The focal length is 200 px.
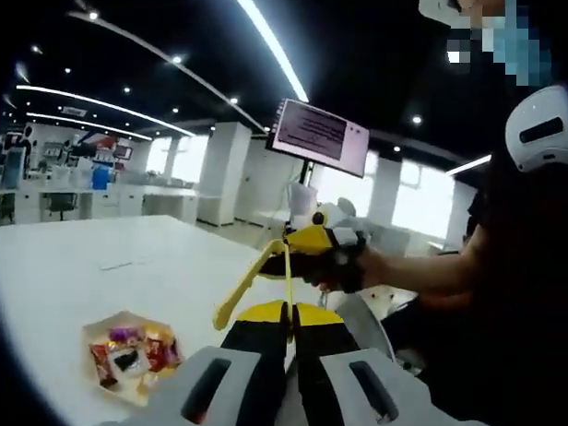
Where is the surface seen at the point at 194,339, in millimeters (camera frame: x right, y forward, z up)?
(-183, 301, -252)

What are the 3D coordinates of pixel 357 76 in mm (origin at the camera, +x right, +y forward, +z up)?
(997, 2076, 1908)

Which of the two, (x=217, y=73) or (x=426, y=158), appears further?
(x=426, y=158)

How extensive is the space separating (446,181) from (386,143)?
1.88 metres

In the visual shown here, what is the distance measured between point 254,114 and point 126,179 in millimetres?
3172

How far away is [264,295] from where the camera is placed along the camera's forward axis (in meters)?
0.56

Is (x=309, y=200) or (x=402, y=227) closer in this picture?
(x=309, y=200)

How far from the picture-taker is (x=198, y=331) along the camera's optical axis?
1.085 ft

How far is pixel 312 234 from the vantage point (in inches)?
7.02

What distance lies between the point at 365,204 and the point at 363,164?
338.3 centimetres

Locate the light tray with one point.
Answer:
[95,327]

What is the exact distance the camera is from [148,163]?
468.3 centimetres

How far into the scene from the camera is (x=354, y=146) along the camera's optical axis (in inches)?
42.06

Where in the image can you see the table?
(60, 270)

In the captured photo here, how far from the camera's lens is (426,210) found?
3.71 meters

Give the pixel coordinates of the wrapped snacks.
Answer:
(129, 351)

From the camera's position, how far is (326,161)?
1040mm

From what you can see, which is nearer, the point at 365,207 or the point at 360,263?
the point at 360,263

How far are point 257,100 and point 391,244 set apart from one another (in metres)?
3.94

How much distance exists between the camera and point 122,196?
1.81 metres
